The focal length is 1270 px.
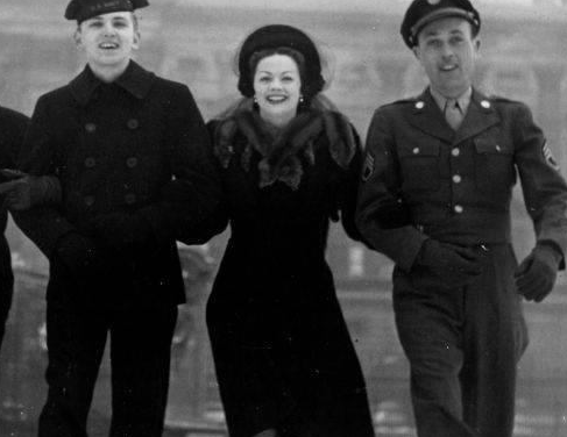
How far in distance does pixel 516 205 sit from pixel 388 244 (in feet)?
65.3

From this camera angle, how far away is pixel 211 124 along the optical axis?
184 inches

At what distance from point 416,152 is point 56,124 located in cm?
129

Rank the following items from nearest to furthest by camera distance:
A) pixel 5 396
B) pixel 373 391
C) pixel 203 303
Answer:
pixel 5 396
pixel 203 303
pixel 373 391

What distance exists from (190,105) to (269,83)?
0.98 feet

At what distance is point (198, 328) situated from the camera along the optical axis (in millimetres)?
15478

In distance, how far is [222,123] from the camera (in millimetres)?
4658

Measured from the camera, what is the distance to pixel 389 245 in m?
4.45

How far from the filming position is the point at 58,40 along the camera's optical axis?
2194cm

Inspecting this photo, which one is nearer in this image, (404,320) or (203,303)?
(404,320)

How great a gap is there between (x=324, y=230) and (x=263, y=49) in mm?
705

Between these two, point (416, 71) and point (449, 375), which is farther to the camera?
point (416, 71)

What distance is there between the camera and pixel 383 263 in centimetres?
2554

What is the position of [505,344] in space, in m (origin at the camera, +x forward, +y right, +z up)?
(4.53, 0.78, -0.44)

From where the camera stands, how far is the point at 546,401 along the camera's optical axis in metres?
22.2

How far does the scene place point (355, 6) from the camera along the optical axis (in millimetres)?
18979

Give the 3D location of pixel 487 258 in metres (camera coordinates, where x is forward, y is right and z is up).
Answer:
(4.54, 0.72, -0.14)

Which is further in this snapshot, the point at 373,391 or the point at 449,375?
the point at 373,391

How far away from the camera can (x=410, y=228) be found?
4468 mm

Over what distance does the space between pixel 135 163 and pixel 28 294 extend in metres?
6.41

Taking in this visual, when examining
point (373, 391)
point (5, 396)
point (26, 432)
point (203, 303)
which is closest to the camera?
point (26, 432)

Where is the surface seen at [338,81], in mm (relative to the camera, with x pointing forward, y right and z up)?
(22670, 969, 2433)

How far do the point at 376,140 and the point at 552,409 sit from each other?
17842 mm
